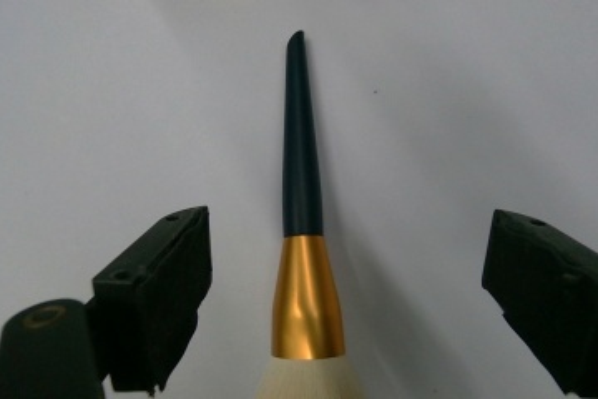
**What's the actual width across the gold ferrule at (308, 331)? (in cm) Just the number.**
2.4

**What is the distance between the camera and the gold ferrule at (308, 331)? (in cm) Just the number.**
13.3

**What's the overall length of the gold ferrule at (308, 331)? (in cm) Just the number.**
4.5

